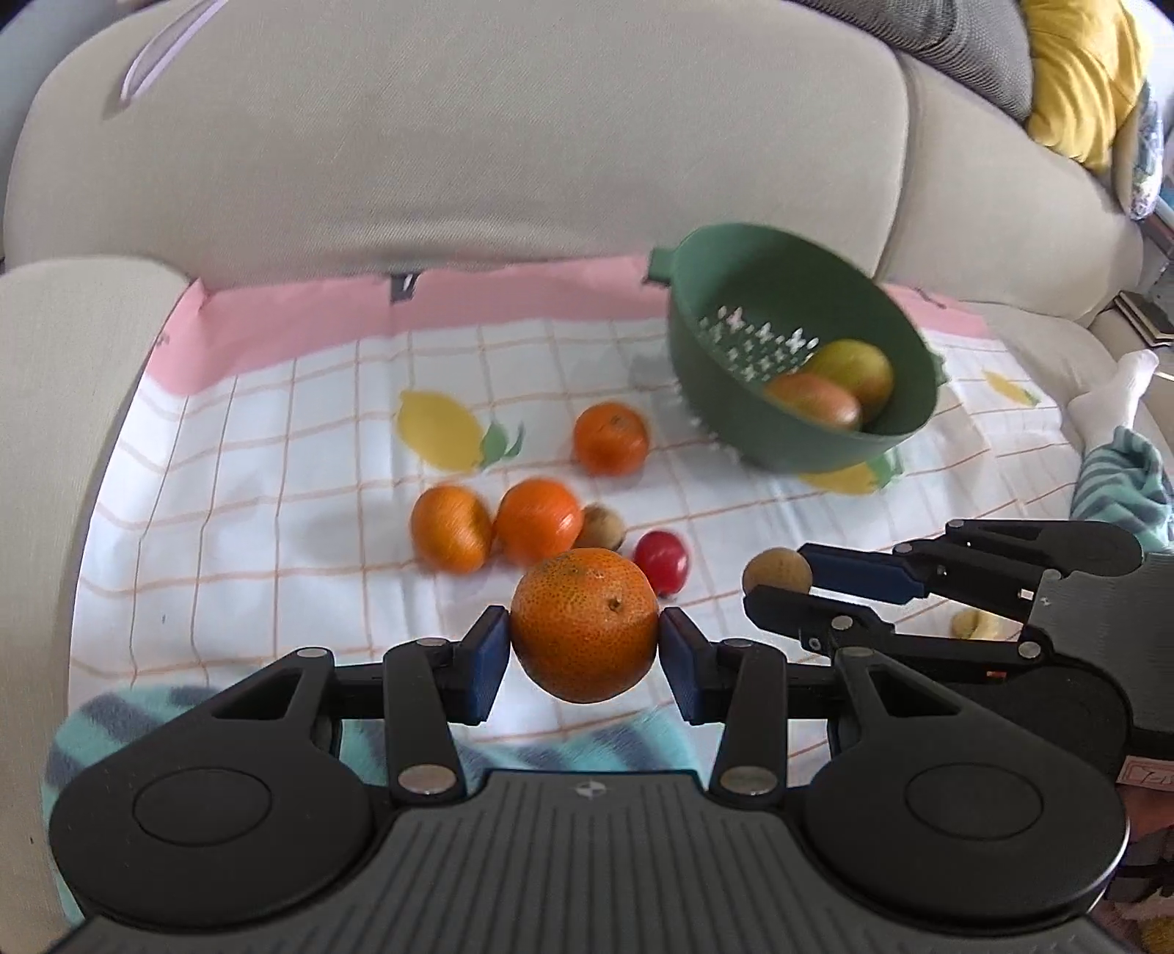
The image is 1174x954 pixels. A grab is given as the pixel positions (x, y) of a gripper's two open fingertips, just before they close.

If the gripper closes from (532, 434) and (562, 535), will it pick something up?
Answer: No

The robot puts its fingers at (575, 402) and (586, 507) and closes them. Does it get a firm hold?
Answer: Yes

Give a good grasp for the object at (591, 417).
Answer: [[586, 402], [630, 509]]

